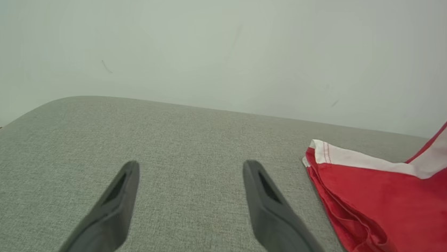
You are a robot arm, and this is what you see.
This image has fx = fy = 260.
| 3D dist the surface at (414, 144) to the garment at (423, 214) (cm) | 27.0 |
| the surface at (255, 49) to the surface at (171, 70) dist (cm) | 19.3 |
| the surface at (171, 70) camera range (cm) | 61.2 |
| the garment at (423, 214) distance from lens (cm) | 25.3 |
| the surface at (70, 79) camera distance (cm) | 59.7 |
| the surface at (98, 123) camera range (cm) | 35.3 |
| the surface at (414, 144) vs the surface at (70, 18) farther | surface at (70, 18) |
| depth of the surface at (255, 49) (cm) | 61.3 |
